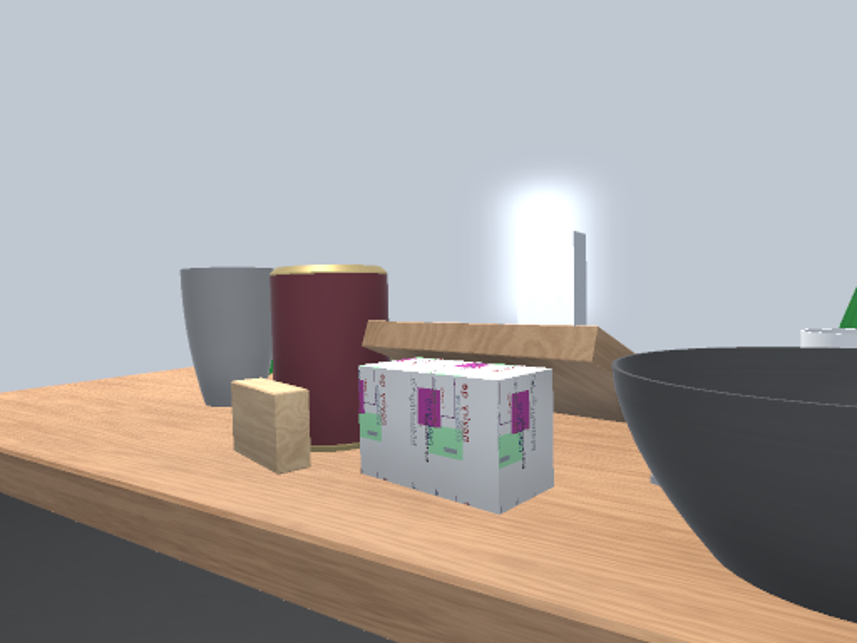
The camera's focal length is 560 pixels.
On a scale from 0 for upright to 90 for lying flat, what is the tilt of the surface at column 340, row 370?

0°

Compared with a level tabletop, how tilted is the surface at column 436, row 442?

90°

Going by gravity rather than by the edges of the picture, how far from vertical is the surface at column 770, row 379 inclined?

16°

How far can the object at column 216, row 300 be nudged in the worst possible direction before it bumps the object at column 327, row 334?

10.0 cm

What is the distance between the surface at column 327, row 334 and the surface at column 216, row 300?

17.8 cm

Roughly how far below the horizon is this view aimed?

3°

